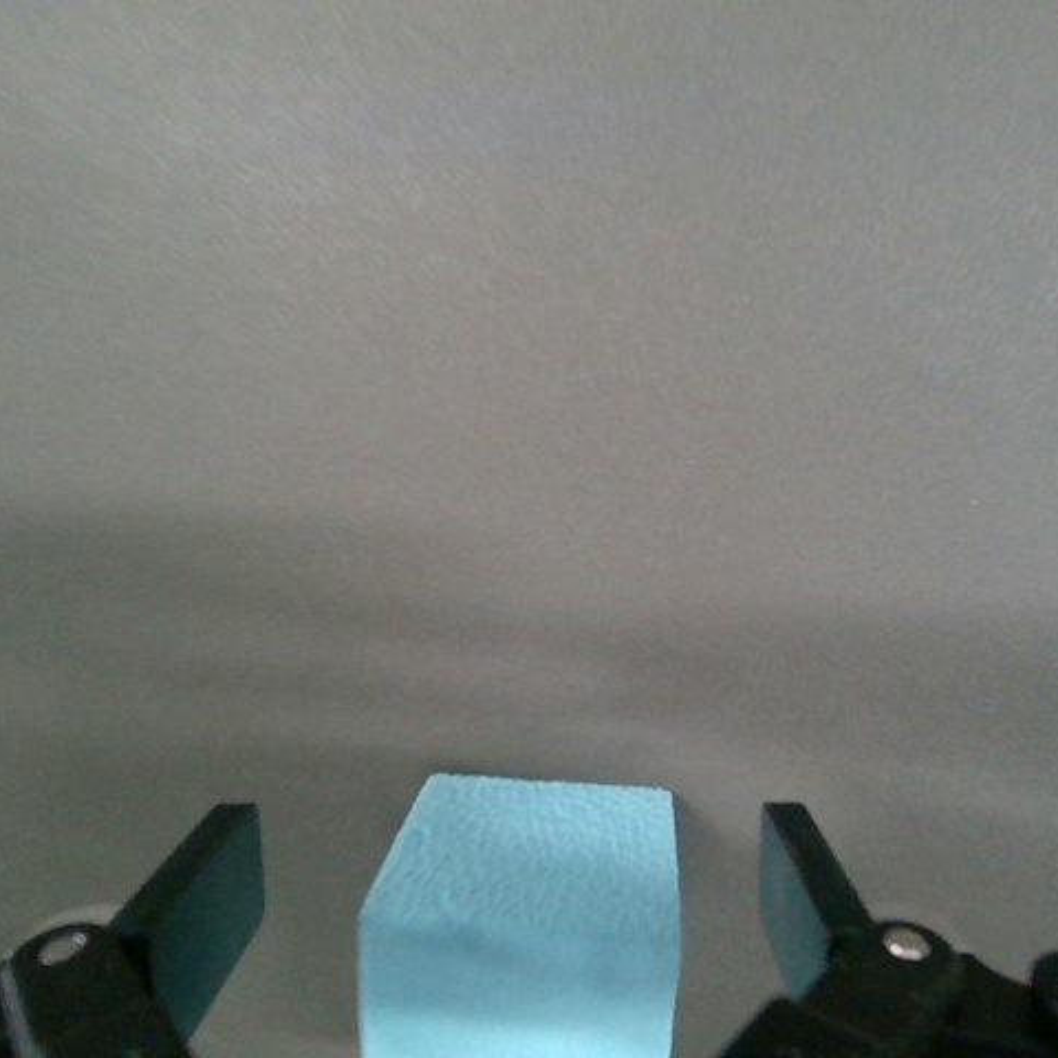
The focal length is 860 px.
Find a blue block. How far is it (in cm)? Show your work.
Position in the image: (523, 909)
Endpoints: (360, 916), (679, 916)
Span in pixels = 679 - 360 = 319 px
Actual span ≈ 5.9 cm
Distance = focal length × actual span / span in pixels = 860 × 5.9 / 319 = 15.9 cm
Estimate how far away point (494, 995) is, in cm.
15.3
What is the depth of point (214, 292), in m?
0.196
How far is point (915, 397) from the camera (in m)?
0.188
